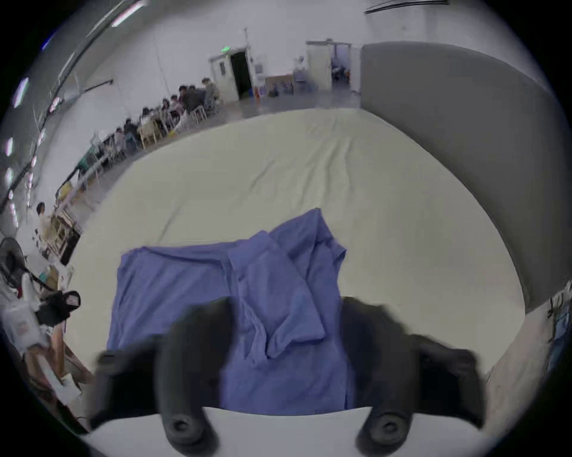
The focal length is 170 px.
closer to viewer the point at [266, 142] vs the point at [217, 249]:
point at [217, 249]
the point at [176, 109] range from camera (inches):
131.8
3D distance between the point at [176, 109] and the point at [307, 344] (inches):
223.6
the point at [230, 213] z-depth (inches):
15.9
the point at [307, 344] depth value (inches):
8.4
